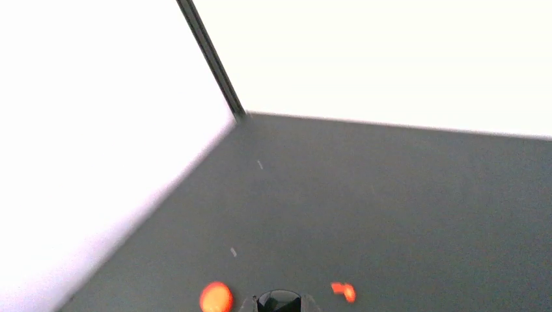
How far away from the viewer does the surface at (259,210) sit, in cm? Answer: Approx. 56.5 centimetres.
